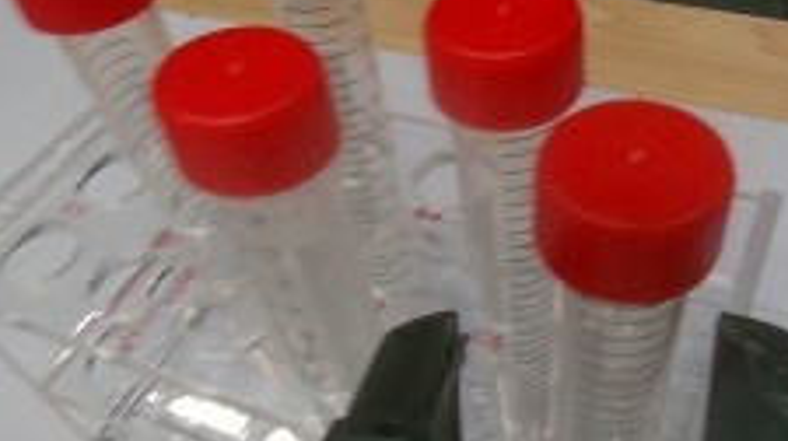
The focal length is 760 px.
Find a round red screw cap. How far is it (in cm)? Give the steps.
Position in the image: (639, 162)
Edge pixels: (635, 103), (635, 302)
Span in the image = 302 - 103 = 199 px
Real span ≈ 2.0 cm
Depth = focal length · real span / span in the image = 760 · 2.0 / 199 = 7.6 cm
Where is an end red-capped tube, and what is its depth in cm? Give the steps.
Position in the image: (502, 29)
Edge pixels: (427, 61), (584, 41)
Span in the image = √((584 - 427)² + (61 - 41)²) = 158 px
Real span ≈ 2.0 cm
Depth = focal length · real span / span in the image = 760 · 2.0 / 158 = 9.6 cm
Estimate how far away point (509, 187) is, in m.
0.109
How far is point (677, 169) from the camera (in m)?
0.075
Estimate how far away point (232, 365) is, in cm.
21.5
